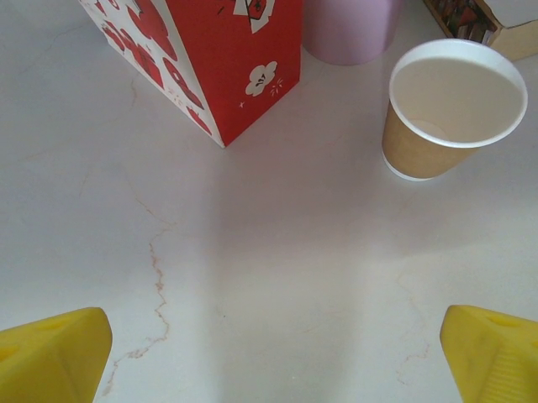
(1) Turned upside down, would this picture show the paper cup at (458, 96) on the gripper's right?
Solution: no
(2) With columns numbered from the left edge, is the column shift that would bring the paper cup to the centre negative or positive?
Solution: negative
